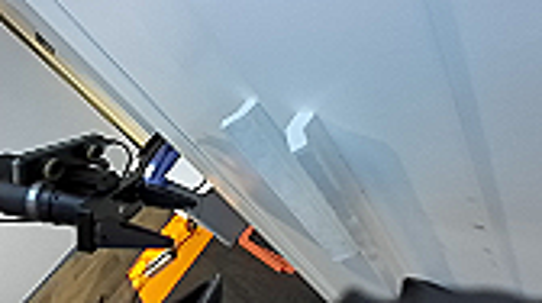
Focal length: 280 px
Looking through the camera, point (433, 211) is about 164 mm away.
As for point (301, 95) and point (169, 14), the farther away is point (169, 14).
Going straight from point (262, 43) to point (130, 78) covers 288 mm.
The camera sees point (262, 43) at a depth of 149 mm.
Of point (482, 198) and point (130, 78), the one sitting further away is point (130, 78).
